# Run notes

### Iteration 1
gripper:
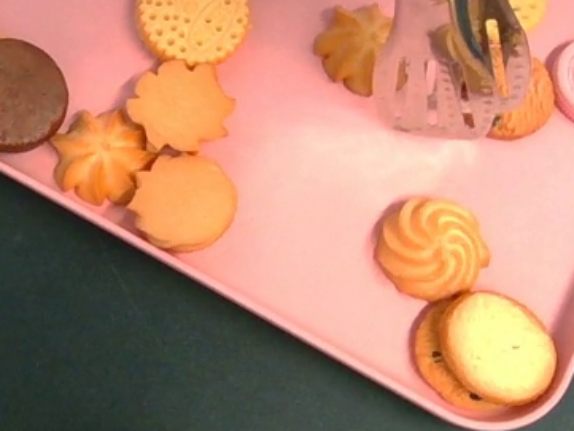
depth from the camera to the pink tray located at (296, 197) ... 28.4cm
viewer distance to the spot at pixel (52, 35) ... 29.7cm

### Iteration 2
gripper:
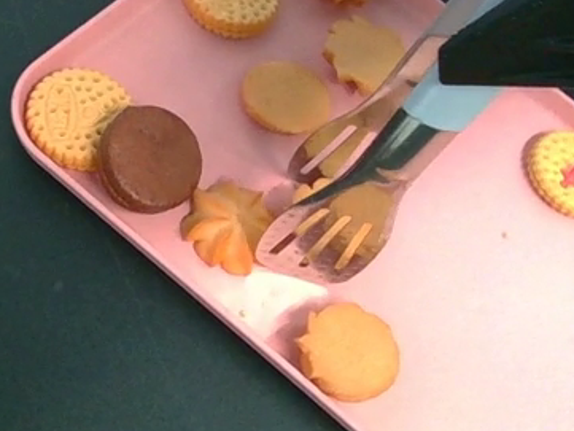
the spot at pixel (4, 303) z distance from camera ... 25.6cm
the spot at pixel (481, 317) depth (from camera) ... 32.1cm

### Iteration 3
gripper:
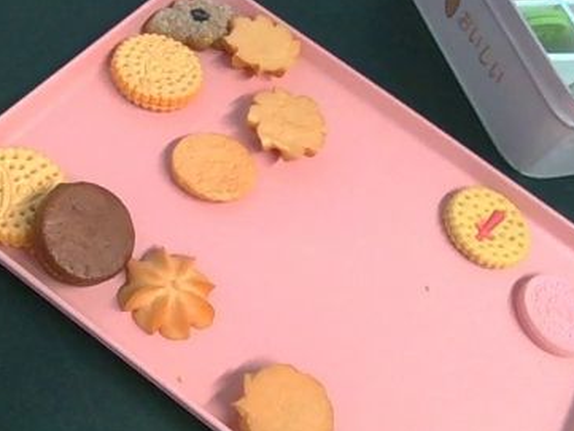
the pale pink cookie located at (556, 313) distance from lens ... 37.0cm
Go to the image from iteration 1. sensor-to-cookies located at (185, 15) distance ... 29.2cm

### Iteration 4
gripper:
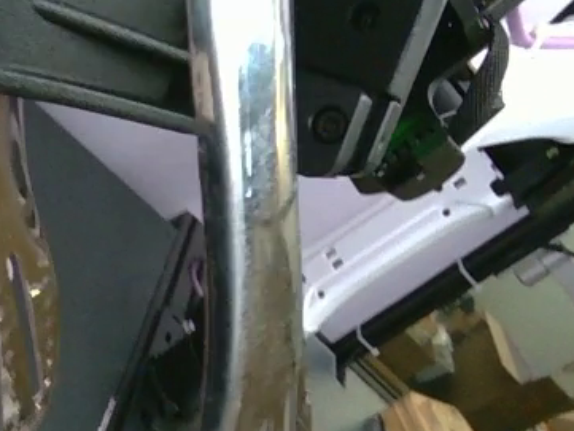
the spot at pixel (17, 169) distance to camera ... 11.2cm
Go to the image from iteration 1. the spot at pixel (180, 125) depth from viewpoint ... 27.1cm
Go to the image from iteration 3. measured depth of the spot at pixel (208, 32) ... 38.4cm
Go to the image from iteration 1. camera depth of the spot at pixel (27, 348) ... 24.9cm
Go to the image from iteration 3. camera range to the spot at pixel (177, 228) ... 32.2cm
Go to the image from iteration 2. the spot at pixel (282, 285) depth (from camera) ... 29.6cm
